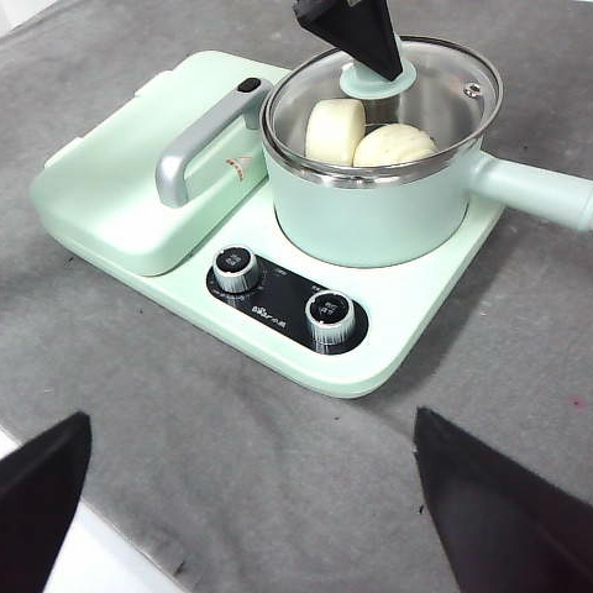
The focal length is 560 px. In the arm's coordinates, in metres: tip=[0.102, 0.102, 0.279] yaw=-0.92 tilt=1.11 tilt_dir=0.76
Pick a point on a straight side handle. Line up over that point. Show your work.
Straight side handle: at (539, 190)
Where the gripper would land: below the picture
Offset right in the picture ≈ 0.154 m
Offset up in the picture ≈ 0.225 m
Picture right, in the arm's axes = (cos(yaw), sin(yaw)) = (cos(-0.92), sin(-0.92)) = (0.606, -0.796)
Picture up, in the arm's axes = (-sin(yaw), cos(yaw)) = (0.796, 0.606)
Move = offset right × picture right + offset up × picture up = 0.154 × (0.606, -0.796) + 0.225 × (0.796, 0.606) = (0.272, 0.014) m
Target = tip + move = (0.102, 0.102) + (0.272, 0.014) = (0.374, 0.116) m
Distance to move = √(0.272² + 0.014²) = 0.272 m
Lined up before the move (within 0.02 m)? 0.272 ≥ 0.02, so no
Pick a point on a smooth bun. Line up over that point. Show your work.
Smooth bun: at (335, 130)
Where the gripper would land: below the picture
Offset right in the picture ≈ 0.035 m
Offset up in the picture ≈ 0.307 m
Picture right, in the arm's axes = (cos(yaw), sin(yaw)) = (cos(-0.92), sin(-0.92)) = (0.606, -0.796)
Picture up, in the arm's axes = (-sin(yaw), cos(yaw)) = (0.796, 0.606)
Move = offset right × picture right + offset up × picture up = 0.035 × (0.606, -0.796) + 0.307 × (0.796, 0.606) = (0.266, 0.158) m
Target = tip + move = (0.102, 0.102) + (0.266, 0.158) = (0.368, 0.260) m
Distance to move = √(0.266² + 0.158²) = 0.309 m
Lined up before the move (within 0.02 m)? 0.309 ≥ 0.02, so no
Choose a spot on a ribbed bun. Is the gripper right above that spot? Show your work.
Ribbed bun: at (397, 145)
Where the gripper would land: below the picture
Offset right in the picture ≈ 0.075 m
Offset up in the picture ≈ 0.278 m
Picture right, in the arm's axes = (cos(yaw), sin(yaw)) = (cos(-0.92), sin(-0.92)) = (0.606, -0.796)
Picture up, in the arm's axes = (-sin(yaw), cos(yaw)) = (0.796, 0.606)
Move = offset right × picture right + offset up × picture up = 0.075 × (0.606, -0.796) + 0.278 × (0.796, 0.606) = (0.267, 0.109) m
Target = tip + move = (0.102, 0.102) + (0.267, 0.109) = (0.369, 0.211) m
Distance to move = √(0.267² + 0.109²) = 0.288 m
Lined up (within 0.02 m)? 0.288 ≥ 0.02, so no
